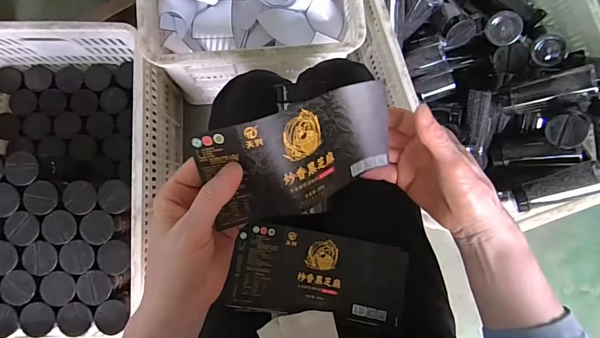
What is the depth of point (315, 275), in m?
0.430
